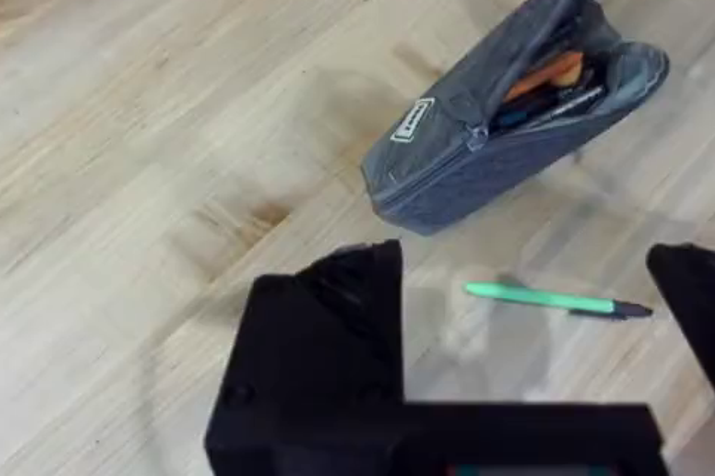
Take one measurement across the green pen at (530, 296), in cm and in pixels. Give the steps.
Physical span ≈ 14.6 cm
Edges: (464, 287), (651, 314)
Span in the image = sqrt((651 - 464)^2 + (314 - 287)^2) = 189 px
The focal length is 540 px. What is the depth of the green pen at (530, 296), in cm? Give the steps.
Distance from the camera = focal length * physical span / span in the image = 540 * 14.6 / 189 = 41.7 cm
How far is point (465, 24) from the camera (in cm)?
44.5
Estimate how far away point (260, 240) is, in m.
0.38
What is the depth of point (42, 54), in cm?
38.3
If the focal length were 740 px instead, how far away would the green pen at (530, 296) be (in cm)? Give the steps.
Distance from the camera = focal length * physical span / span in the image = 740 * 14.6 / 189 = 57.2 cm
